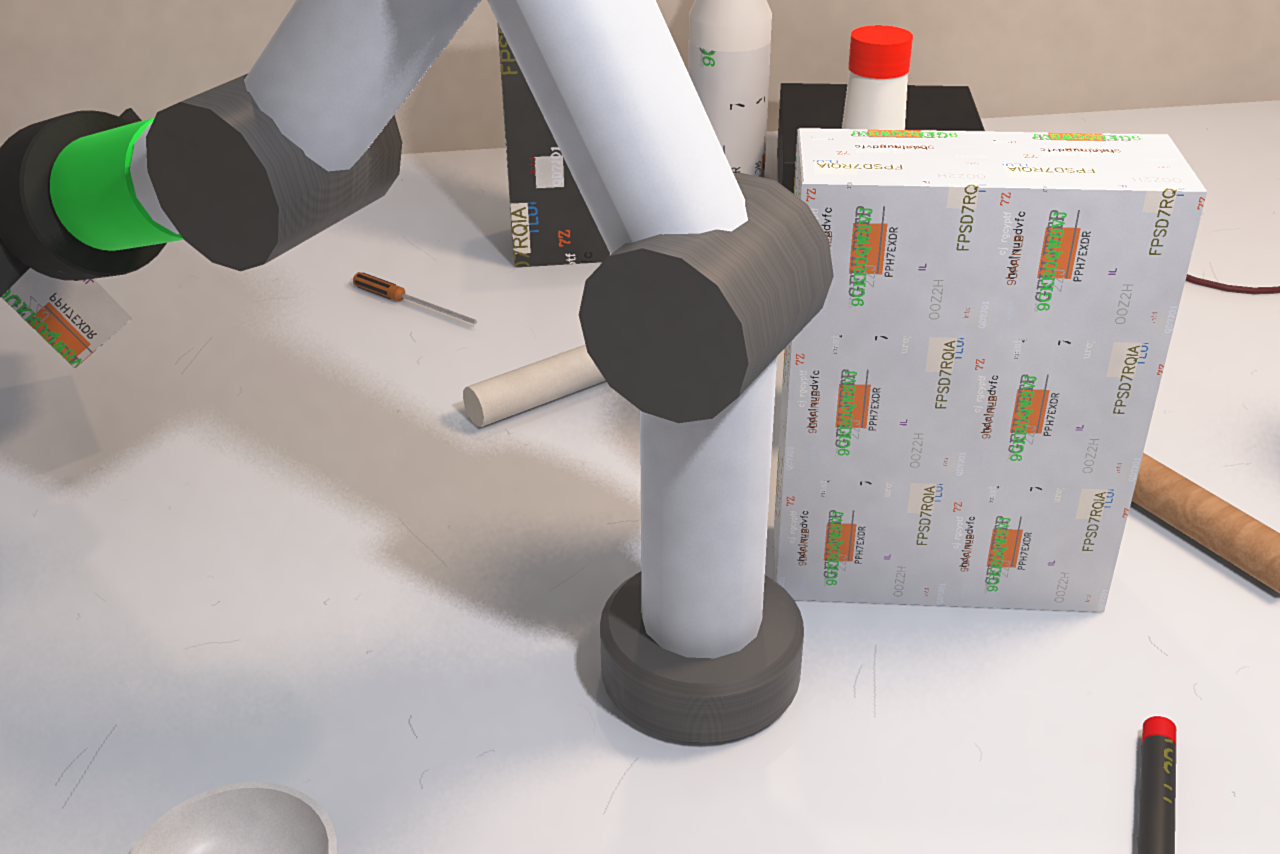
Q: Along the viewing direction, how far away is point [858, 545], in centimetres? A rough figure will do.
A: The depth is 64 cm.
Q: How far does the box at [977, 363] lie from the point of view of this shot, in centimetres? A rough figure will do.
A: 58 cm or so.
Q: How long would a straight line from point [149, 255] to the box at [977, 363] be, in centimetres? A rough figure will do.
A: Straight line: 40 cm.
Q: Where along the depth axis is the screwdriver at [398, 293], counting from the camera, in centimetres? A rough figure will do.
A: Around 91 cm.
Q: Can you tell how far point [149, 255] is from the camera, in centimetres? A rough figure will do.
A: Its depth is about 66 cm.
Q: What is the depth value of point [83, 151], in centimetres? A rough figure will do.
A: About 61 cm from the camera.
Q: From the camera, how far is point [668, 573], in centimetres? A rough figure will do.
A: Depth: 56 cm.
